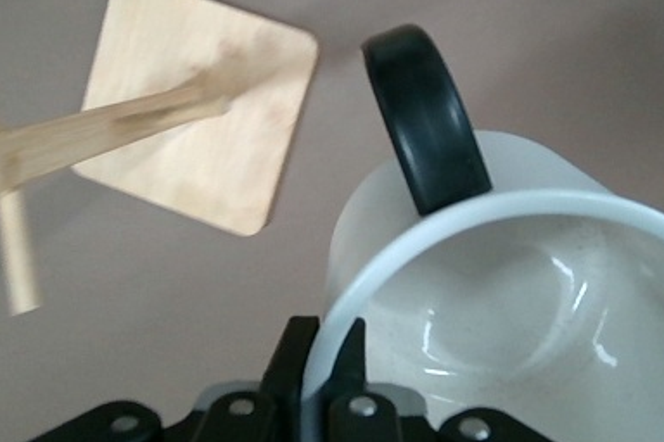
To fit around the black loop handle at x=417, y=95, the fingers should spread 1.5 cm.
